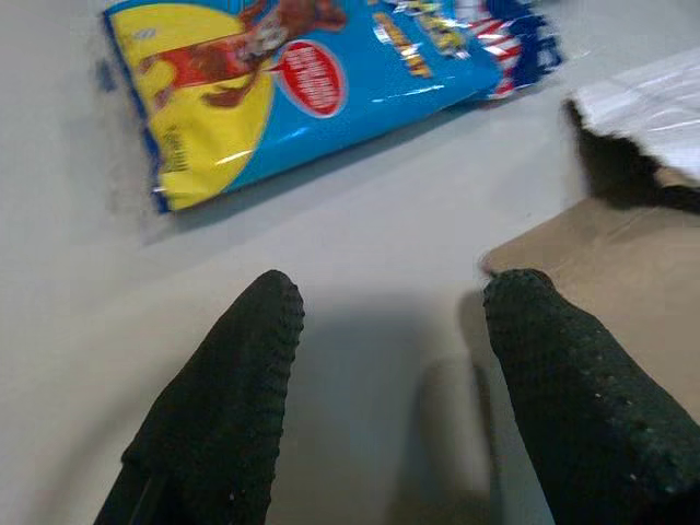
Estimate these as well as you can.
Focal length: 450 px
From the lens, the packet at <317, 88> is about 12.7 cm away.
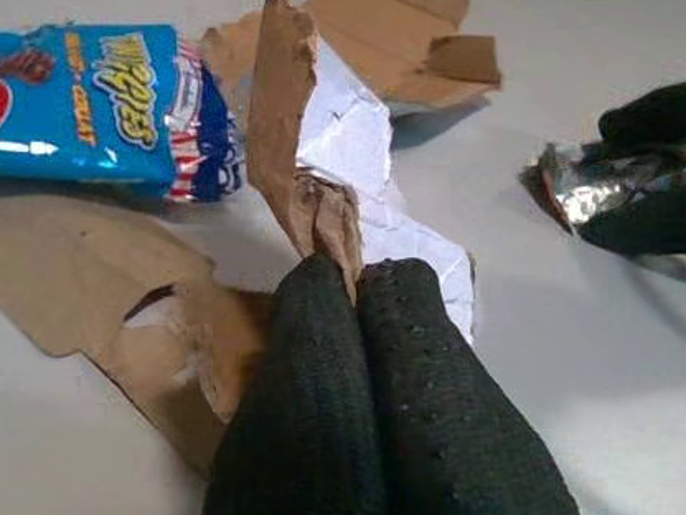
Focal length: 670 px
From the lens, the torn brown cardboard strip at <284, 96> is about 11.9 cm away.
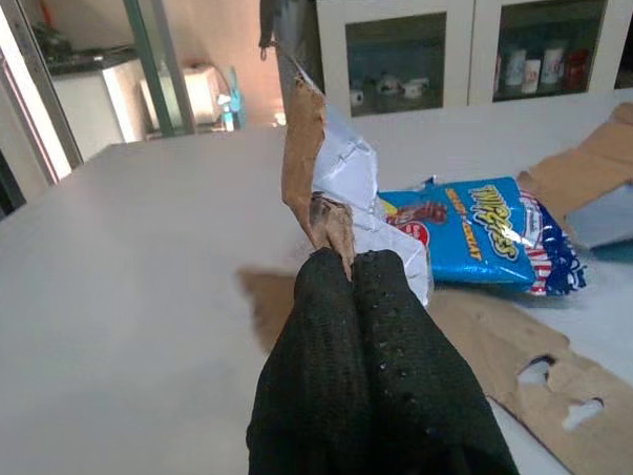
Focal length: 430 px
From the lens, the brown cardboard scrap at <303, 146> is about 12.1 cm away.
